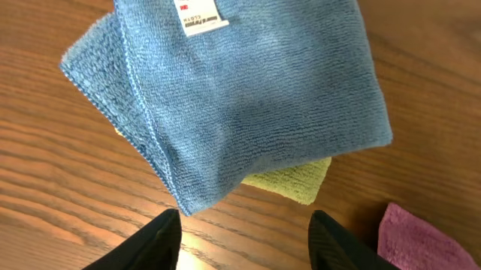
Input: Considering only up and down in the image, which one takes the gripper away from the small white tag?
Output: down
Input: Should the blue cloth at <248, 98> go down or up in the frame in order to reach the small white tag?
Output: up
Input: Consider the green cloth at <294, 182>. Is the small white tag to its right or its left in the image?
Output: left
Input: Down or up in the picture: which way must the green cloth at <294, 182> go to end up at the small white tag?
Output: up
